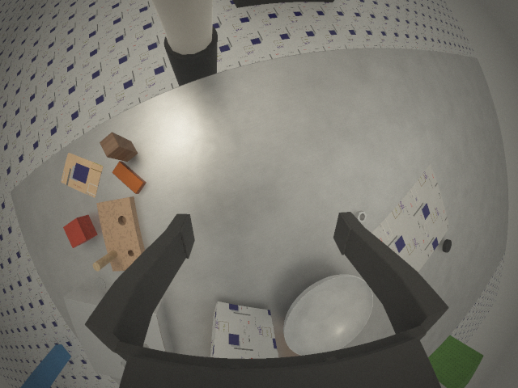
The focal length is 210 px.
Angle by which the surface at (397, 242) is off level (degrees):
0
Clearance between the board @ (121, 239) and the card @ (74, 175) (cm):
1.5
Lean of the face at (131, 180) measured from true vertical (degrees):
90
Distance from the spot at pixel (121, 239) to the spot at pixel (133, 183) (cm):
8.6
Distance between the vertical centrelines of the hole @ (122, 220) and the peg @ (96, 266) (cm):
5.7
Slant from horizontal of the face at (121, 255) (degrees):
1
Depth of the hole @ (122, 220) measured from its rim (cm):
1.6
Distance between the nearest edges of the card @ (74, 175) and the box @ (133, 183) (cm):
2.7
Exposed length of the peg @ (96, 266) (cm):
5.8
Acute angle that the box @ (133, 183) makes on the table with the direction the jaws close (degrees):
39
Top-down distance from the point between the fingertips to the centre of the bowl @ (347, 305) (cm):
24.7
